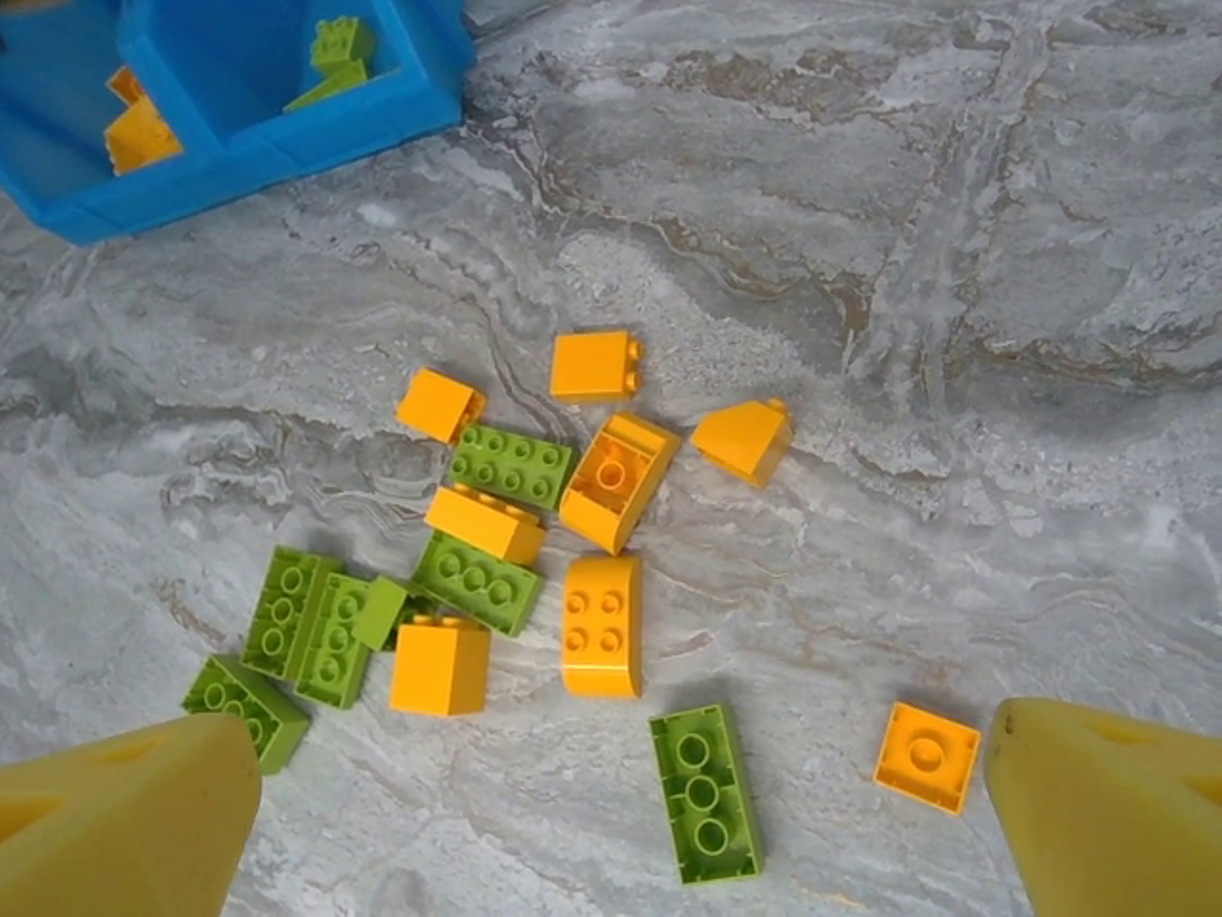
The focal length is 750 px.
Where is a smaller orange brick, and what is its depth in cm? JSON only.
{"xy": [927, 759], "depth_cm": 28.0}
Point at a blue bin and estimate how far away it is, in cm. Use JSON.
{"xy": [218, 65], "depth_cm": 45.0}
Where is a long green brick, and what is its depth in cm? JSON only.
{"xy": [464, 577], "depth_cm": 36.4}
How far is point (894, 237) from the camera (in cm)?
34.5
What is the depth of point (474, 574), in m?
0.367
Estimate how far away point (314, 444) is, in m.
0.432
